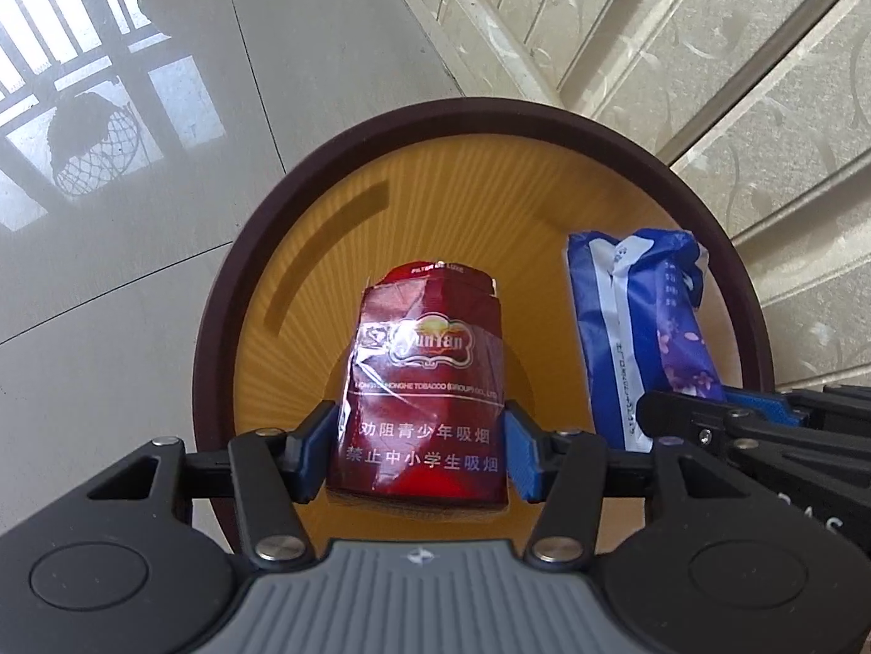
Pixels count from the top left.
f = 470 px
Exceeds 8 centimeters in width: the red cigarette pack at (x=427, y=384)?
no
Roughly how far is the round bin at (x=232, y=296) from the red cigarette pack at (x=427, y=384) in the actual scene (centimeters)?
My estimate is 7.5 centimeters.
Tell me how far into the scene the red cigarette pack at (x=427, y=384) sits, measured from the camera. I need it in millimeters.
Depth: 135 millimeters.
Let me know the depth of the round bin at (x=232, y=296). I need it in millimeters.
Approximately 155 millimeters.
